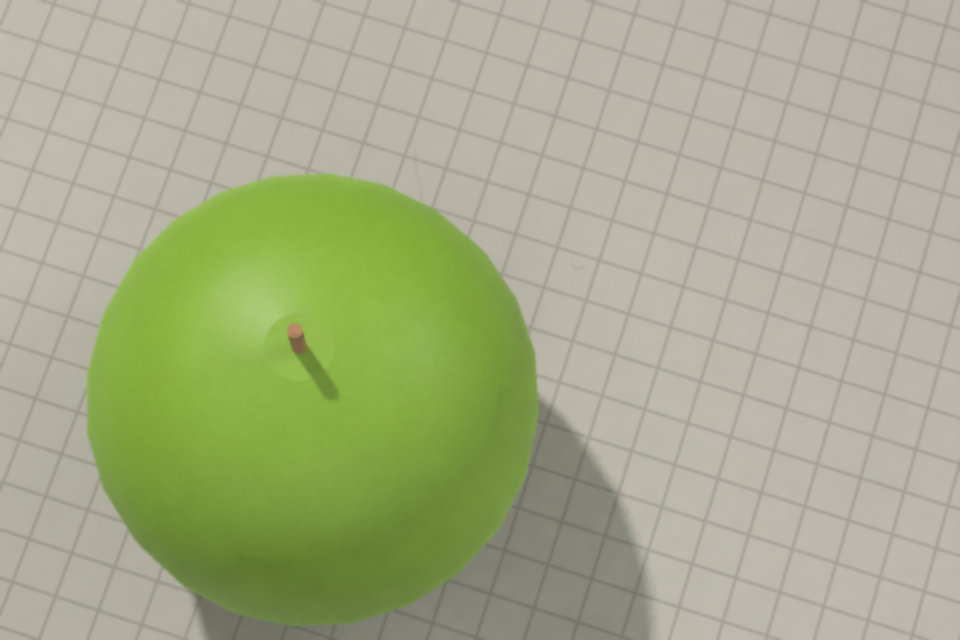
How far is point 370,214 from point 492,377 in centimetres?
3.5

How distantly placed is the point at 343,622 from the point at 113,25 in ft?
0.460

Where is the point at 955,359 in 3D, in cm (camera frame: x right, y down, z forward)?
(9.3, 0.8, 44.5)

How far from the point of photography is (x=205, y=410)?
369mm

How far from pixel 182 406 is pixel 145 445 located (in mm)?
11

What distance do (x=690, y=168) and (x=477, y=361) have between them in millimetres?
95

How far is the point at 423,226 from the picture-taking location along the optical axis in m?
0.387

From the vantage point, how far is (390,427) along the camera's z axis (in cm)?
36.9

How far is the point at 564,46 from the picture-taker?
1.514 ft

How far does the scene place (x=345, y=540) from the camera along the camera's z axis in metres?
0.372

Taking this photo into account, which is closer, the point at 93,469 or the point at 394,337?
the point at 394,337

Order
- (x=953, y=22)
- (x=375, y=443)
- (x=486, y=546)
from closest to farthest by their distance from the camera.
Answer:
1. (x=375, y=443)
2. (x=486, y=546)
3. (x=953, y=22)

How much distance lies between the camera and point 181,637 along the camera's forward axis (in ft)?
1.409

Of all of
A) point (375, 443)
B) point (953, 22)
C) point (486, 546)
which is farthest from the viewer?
point (953, 22)

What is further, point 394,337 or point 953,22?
point 953,22

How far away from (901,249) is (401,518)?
0.132 m

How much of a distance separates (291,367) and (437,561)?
4.4cm

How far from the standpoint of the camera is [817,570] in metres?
0.433

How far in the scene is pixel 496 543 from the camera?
435 millimetres

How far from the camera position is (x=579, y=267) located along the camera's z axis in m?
0.449

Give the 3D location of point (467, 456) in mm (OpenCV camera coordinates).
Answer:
(-2, 23, 377)

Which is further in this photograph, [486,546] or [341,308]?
[486,546]

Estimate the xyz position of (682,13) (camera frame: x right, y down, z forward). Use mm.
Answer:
(41, -63, 464)
